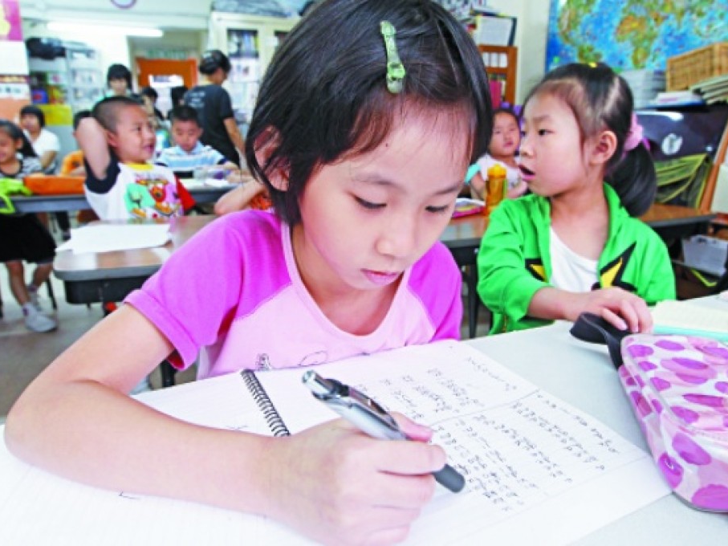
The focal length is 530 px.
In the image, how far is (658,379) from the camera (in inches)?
19.0

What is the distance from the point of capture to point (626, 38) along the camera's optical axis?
10.1ft

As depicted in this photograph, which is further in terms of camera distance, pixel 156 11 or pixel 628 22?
pixel 156 11

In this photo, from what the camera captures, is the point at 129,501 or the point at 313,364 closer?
the point at 129,501

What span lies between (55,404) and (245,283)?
0.89ft

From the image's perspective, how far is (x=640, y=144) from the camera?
49.3 inches

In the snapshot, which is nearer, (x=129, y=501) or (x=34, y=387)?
(x=129, y=501)

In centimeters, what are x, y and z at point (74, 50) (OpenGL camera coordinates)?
(-368, 283, -682)

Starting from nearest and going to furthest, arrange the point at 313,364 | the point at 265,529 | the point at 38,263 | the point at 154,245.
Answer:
1. the point at 265,529
2. the point at 313,364
3. the point at 154,245
4. the point at 38,263

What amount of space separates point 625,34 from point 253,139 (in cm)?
322

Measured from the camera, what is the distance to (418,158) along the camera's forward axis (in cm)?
50

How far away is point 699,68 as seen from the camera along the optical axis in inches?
93.2

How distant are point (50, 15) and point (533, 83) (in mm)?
7655

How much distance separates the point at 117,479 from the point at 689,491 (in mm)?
426

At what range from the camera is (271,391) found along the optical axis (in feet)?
1.81

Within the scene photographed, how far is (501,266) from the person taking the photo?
107 cm

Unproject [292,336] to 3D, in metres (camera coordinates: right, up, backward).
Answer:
(-0.09, -0.08, -0.70)

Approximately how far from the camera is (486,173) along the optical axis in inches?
86.7

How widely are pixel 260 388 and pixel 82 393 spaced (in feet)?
0.54

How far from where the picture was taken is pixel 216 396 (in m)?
0.54

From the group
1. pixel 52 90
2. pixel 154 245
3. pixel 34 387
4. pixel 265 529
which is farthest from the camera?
pixel 52 90

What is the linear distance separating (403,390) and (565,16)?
152 inches

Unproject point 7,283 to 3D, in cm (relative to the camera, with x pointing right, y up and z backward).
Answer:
(-236, -7, -357)
